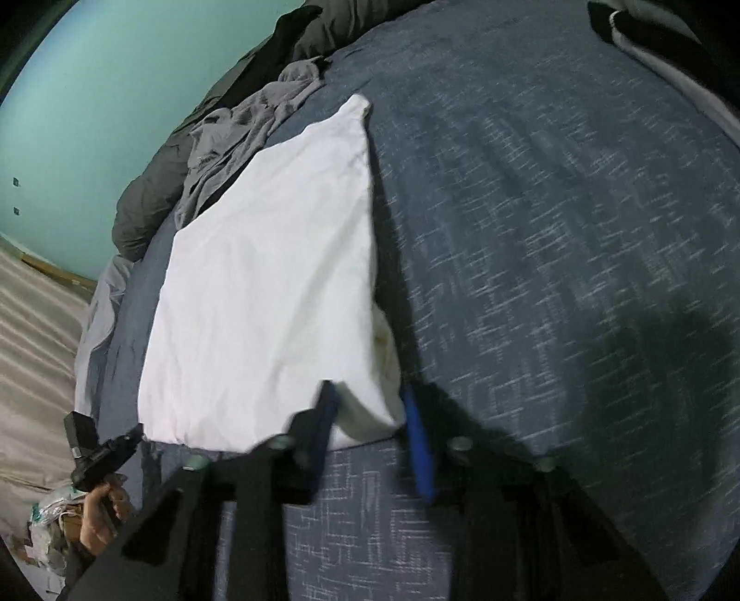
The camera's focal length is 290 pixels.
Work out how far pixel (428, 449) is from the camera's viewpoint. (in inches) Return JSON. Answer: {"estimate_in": 3.0}
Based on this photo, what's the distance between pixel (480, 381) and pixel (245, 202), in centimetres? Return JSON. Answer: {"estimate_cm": 31.6}
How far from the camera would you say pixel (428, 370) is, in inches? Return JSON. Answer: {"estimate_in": 4.8}
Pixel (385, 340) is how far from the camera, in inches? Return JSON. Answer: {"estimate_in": 5.2}
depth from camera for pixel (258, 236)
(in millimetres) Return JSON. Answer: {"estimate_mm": 242}
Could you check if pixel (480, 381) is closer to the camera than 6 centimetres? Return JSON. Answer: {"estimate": false}
